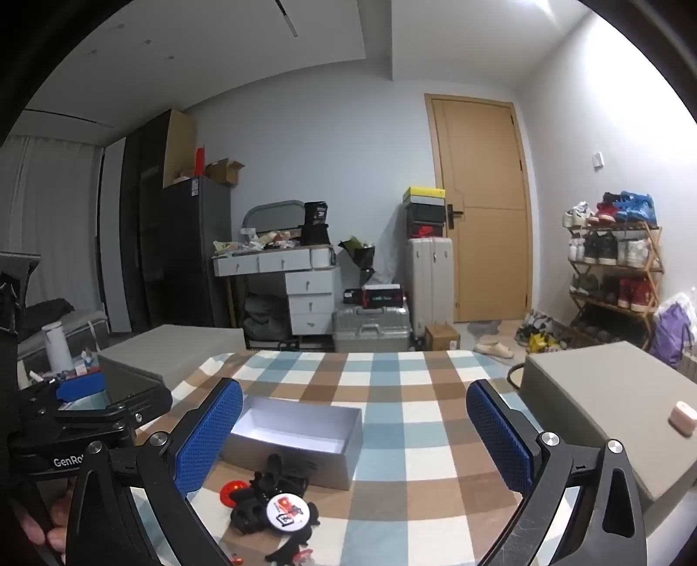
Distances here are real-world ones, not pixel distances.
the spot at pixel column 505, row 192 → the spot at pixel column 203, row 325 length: 2.86 m
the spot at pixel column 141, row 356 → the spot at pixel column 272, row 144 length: 2.23 m
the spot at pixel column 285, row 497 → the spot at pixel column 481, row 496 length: 0.22 m
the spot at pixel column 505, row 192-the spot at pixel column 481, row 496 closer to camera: The spot at pixel column 481, row 496
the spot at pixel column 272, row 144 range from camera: 2.09 m
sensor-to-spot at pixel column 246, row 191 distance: 2.20 m
